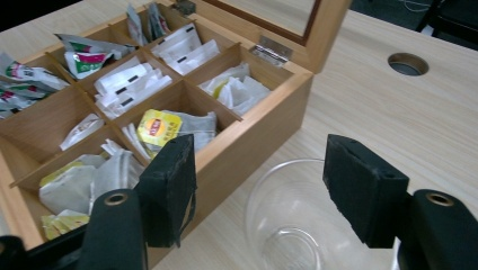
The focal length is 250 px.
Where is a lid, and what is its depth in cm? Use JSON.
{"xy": [299, 14], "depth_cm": 41.3}
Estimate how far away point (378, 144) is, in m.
0.250
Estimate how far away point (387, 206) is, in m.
0.069
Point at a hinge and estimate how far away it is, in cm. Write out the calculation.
Position in the image: (270, 50)
Edges: (267, 60), (276, 42)
Size in pixels = √((276 − 267)² + (60 − 42)²) = 20 px
Physical size ≈ 1.9 cm
Depth = focal length × physical size ÷ size in pixels = 250 × 1.9 ÷ 20 = 23.8 cm
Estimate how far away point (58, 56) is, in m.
0.253
